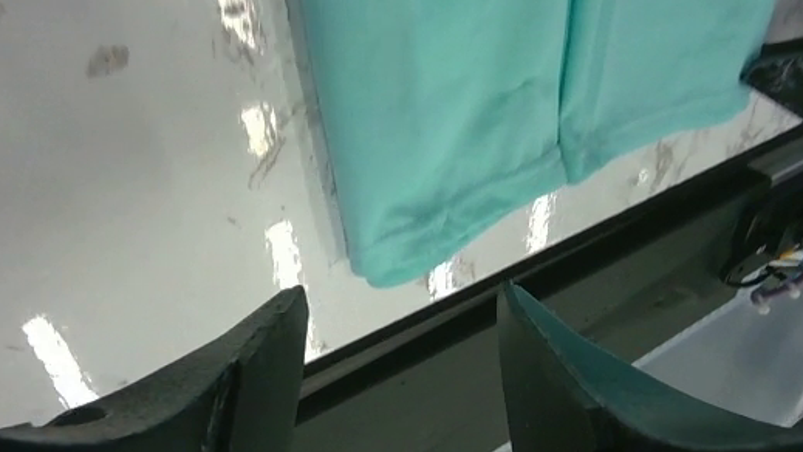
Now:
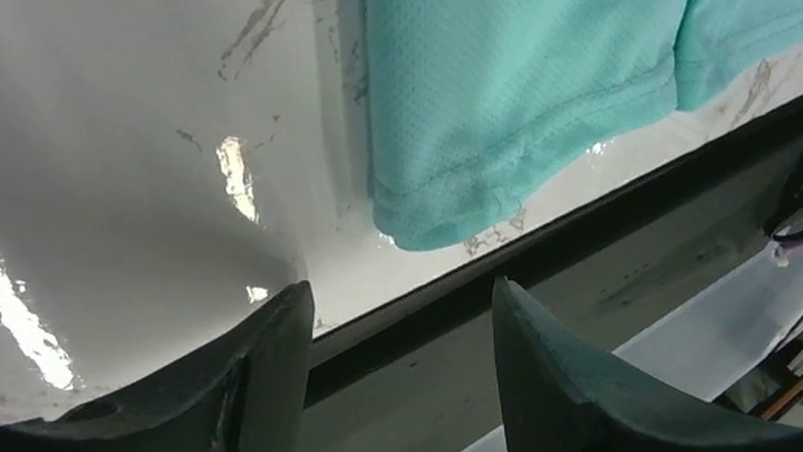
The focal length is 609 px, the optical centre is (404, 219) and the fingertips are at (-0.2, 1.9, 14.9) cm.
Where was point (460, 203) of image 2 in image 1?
[403, 253]
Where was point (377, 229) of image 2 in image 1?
[354, 274]
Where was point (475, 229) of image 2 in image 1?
[422, 272]
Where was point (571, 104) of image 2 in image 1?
[480, 186]
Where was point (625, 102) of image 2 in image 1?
[522, 182]
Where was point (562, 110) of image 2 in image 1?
[474, 190]
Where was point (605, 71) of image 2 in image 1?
[502, 164]
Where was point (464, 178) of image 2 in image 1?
[404, 237]
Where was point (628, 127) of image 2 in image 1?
[528, 198]
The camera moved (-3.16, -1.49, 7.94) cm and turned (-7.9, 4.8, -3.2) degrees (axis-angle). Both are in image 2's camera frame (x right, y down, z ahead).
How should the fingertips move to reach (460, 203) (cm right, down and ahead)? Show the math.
Same point in image 1: (403, 253)
Lens distortion: small
Without the rotation = (403, 253) rotated by (7.9, -4.8, 3.2) degrees = (352, 167)
Disparity in x = 352 − 460 = -108 px
Pixels from centre = 352 − 404 = -52 px
Depth = (focal length × move right − pixels from centre × move ahead) / disparity = (609 × (-3.16) − (-52) × 7.94) / (-108) = (-1924.44 − (-412.88)) / (-108) = -1511.56 / (-108) = 14.0 cm
Right of the camera = (x − centre x) × depth / focal length = (460 − 404) × 14.0 / 609 = 1.3 cm
Down from the camera = (y − centre y) × depth / focal length = (203 − 219) × 14.0 / 609 = -0.4 cm
Offset = (right, down, depth) − fingertips = (1.3, -0.4, 14.0) − (-0.2, 1.9, 14.9) = (1.5, -2.3, -0.9) cm
If I closed now, would that point be between the fingertips? no
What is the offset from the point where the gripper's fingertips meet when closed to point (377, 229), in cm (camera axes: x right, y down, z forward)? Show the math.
Same point in image 1: (354, 274)
Lens distortion: small
Without the rotation = (354, 274) rotated by (7.9, -4.8, 3.2) degrees = (302, 186)
Disparity in x = 302 − 377 = -75 px
Pixels from centre = 302 − 404 = -102 px
Depth = (focal length × move right − pixels from centre × move ahead) / disparity = (609 × (-3.16) − (-102) × 7.94) / (-75) = (-1924.44 − (-809.88)) / (-75) = -1114.56 / (-75) = 14.9 cm
Right of the camera = (x − centre x) × depth / focal length = (377 − 404) × 14.9 / 609 = -0.7 cm
Down from the camera = (y − centre y) × depth / focal length = (229 − 219) × 14.9 / 609 = 0.2 cm
Offset = (right, down, depth) − fingertips = (-0.7, 0.2, 14.9) − (-0.2, 1.9, 14.9) = (-0.5, -1.7, 0.0) cm
If I closed now, would that point be between the fingertips? maybe
